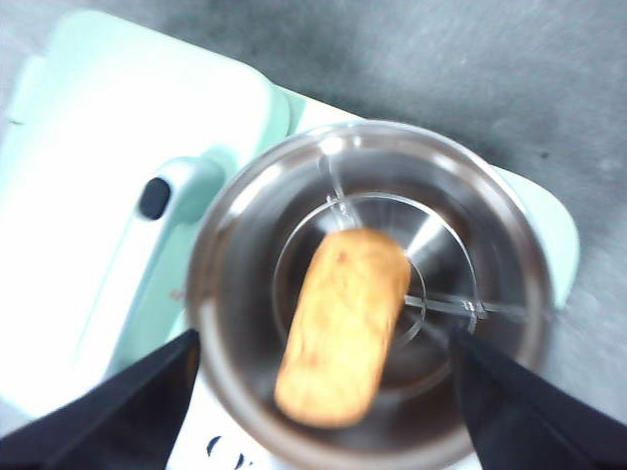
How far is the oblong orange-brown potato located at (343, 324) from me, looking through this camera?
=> The oblong orange-brown potato located at (343, 324) is at a depth of 19.1 cm.
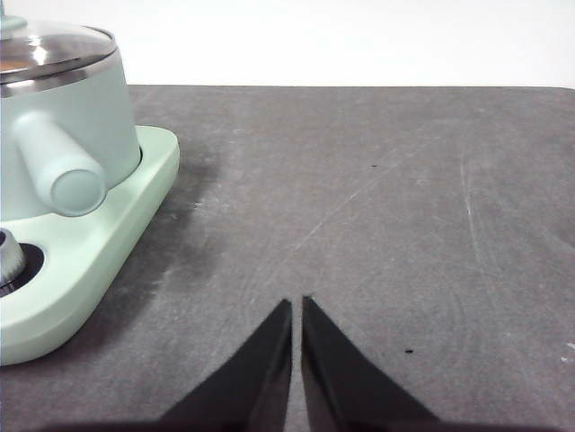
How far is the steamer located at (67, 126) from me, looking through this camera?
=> The steamer located at (67, 126) is at a depth of 25.6 cm.
